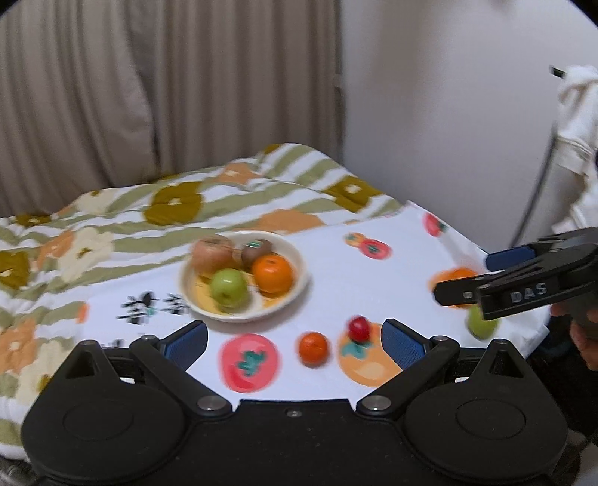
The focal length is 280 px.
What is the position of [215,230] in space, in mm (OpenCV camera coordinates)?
(-253, -95, 879)

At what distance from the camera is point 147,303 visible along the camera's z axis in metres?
0.399

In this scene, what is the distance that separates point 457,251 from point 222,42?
1.337 meters

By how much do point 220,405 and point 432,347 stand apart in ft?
0.262

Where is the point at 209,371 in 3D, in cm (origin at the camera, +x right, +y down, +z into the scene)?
(-10.3, 13.7, 31.3)

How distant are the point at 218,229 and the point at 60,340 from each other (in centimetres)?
61.1

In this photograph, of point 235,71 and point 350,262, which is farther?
point 235,71

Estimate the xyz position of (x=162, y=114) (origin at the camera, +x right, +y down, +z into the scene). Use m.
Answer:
(-0.615, -0.678, 1.073)

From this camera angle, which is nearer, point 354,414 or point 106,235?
point 354,414

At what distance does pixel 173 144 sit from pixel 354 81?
98.8cm

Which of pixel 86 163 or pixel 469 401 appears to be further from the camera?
pixel 86 163

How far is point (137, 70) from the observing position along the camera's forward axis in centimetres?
90.4

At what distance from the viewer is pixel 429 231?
532 millimetres

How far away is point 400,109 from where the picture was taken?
1.025 meters

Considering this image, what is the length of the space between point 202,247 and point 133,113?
3.237 feet

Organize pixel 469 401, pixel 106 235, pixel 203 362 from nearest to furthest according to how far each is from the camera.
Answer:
pixel 469 401 → pixel 203 362 → pixel 106 235

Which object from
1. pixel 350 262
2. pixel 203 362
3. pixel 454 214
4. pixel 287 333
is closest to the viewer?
pixel 203 362

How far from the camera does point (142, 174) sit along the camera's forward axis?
3.756 feet

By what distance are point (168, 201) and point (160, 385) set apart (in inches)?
42.57

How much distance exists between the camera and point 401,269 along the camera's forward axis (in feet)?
1.489

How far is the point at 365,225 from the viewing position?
22.18 inches

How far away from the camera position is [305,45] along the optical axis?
3.769ft

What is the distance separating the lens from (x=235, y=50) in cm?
105.8
